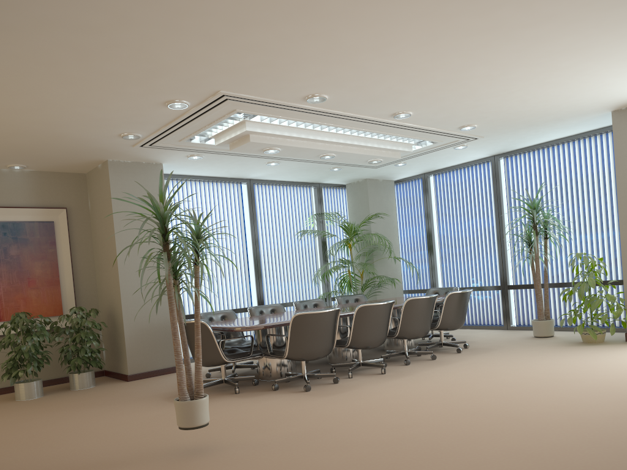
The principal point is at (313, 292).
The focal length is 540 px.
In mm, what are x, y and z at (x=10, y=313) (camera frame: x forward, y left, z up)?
(7304, 4104, -279)

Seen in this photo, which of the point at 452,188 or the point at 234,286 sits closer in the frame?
the point at 234,286

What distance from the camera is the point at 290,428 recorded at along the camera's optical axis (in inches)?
173

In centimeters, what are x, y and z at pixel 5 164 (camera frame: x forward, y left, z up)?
(715, 407, 169)

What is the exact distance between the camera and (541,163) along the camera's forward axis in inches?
348

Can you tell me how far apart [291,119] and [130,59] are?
226cm

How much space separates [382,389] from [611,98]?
4.50 m

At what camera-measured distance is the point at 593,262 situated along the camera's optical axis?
7207 mm

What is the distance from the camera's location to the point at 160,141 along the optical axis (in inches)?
260

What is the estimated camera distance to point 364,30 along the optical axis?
410cm

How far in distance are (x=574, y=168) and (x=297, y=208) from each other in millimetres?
4819

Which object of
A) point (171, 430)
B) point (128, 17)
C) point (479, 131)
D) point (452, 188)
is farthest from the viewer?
point (452, 188)

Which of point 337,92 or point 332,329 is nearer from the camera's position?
point 337,92

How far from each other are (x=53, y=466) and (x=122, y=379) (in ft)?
12.1

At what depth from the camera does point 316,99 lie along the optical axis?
5503 mm

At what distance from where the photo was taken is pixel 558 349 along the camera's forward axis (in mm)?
7042

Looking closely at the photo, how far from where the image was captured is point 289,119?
616 cm

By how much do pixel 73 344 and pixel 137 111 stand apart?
11.2 ft

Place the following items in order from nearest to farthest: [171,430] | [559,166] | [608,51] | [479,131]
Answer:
[171,430] < [608,51] < [479,131] < [559,166]

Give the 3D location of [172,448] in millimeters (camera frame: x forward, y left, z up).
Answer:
(4124, 1078, -1191)

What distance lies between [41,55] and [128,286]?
384 cm

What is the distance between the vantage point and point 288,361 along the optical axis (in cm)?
661

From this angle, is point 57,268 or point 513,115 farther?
point 57,268
